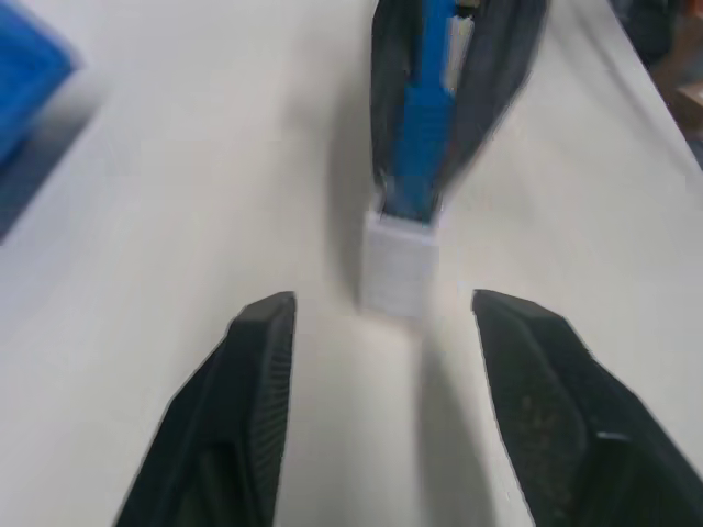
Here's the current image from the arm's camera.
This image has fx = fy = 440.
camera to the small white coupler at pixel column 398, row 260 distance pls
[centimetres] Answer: 11.7
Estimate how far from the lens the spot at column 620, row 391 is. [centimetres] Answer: 6.3
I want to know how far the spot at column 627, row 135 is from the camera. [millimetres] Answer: 193
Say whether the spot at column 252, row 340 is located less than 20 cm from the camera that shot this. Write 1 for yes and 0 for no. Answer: 1
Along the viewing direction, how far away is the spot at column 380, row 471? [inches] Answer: 4.2
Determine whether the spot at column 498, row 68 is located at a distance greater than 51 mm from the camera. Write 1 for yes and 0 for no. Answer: 1
